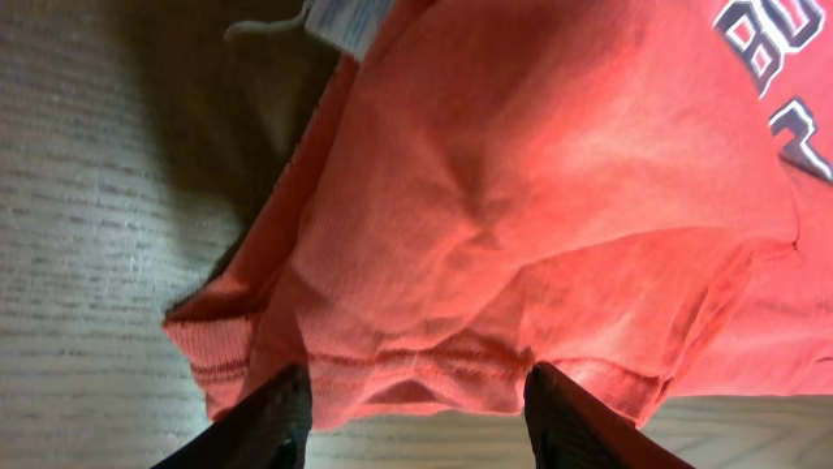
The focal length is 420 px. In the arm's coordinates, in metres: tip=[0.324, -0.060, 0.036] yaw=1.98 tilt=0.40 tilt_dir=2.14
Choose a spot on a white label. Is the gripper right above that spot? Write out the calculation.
White label: pixel (340, 21)
Going straight down, the gripper lands at: (360, 286)
Offset right in the picture: about -0.003 m
Offset up in the picture: about 0.076 m
Picture right, in the arm's axes = (cos(yaw), sin(yaw)) = (cos(1.98), sin(1.98)) = (-0.398, 0.917)
Picture up, in the arm's axes = (-sin(yaw), cos(yaw)) = (-0.917, -0.398)
Move = offset right * picture right + offset up * picture up = -0.003 * (-0.398, 0.917) + 0.076 * (-0.917, -0.398) = (-0.068, -0.033) m
Target = tip + move = (0.324, -0.060) + (-0.068, -0.033) = (0.256, -0.093) m
Length of the move = sqrt((-0.068)^2 + (-0.033)^2) = 0.076 m
Lined up (within 0.02 m)? 0.076 >= 0.02, so no
